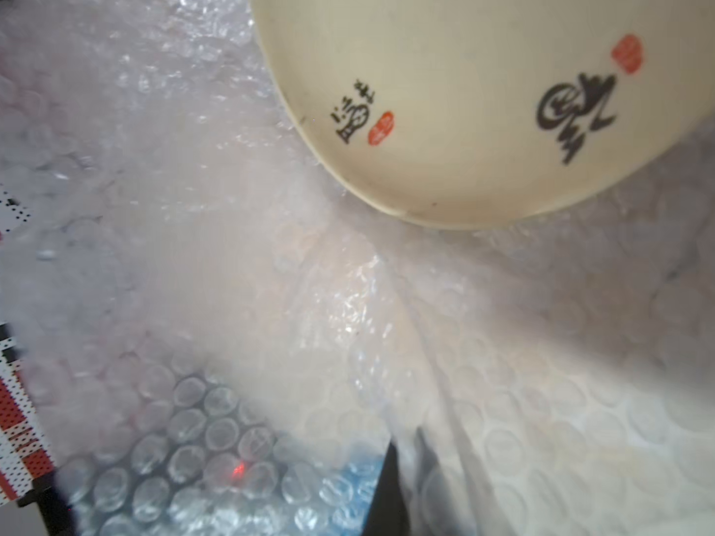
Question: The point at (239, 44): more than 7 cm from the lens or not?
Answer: yes

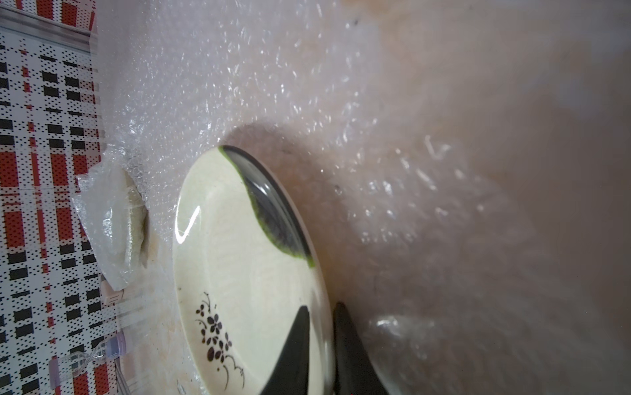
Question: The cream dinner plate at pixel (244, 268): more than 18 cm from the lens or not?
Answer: no

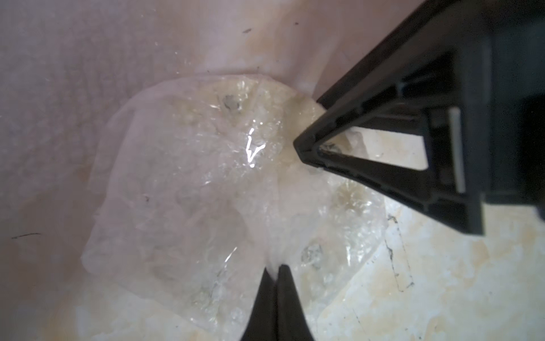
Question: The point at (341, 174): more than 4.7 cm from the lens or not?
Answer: yes

